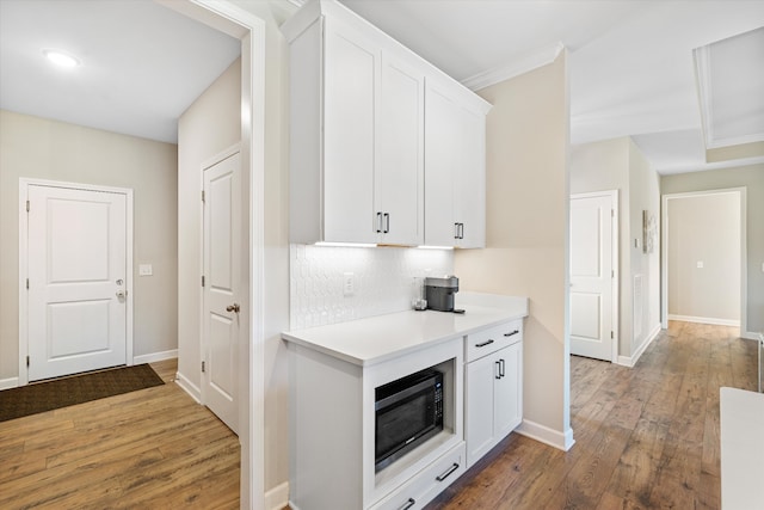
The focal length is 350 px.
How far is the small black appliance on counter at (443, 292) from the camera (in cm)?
267.0
